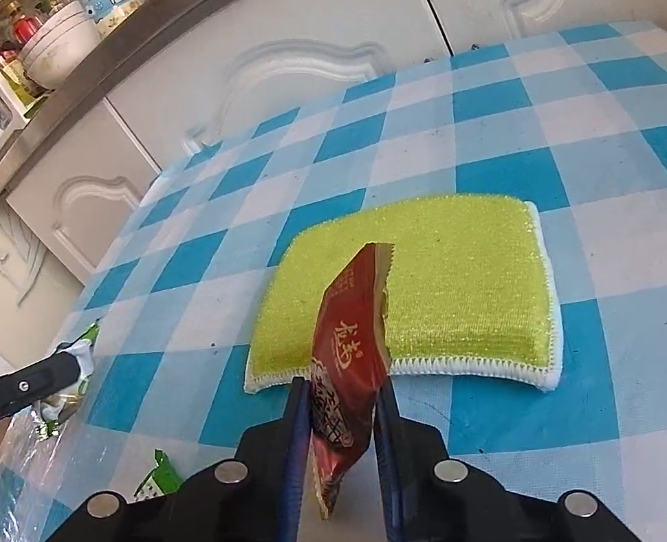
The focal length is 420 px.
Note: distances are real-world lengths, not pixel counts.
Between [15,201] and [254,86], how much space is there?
0.575 meters

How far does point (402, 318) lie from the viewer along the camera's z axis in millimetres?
147

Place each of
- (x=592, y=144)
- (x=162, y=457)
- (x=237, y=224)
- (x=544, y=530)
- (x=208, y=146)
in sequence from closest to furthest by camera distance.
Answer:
(x=544, y=530) < (x=162, y=457) < (x=592, y=144) < (x=237, y=224) < (x=208, y=146)

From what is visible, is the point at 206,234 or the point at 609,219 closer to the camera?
the point at 609,219

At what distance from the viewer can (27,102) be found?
20.15 inches

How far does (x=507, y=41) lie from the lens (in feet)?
1.175

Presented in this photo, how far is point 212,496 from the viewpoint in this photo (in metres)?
0.066

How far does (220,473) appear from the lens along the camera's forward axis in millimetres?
73

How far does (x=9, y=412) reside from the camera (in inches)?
6.41

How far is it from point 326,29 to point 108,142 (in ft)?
1.149

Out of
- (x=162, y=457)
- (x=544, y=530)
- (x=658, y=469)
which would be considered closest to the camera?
(x=544, y=530)

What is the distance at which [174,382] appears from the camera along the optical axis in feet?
0.702

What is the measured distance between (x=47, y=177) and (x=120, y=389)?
0.559 m

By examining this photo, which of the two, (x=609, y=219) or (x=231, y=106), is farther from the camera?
(x=231, y=106)

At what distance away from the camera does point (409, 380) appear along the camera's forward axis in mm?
151

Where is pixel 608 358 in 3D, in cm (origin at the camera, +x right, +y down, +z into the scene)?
(9.1, 2.9, 11.8)

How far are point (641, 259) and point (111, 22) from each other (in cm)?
76.9

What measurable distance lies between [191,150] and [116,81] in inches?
5.62

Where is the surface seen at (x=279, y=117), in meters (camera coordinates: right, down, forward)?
(-0.062, -0.174, 0.458)

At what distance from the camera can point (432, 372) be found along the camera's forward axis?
13.7 centimetres

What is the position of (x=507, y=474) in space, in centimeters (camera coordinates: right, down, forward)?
(5.2, 6.2, 11.0)

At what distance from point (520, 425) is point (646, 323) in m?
0.059

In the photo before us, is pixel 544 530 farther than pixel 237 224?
No
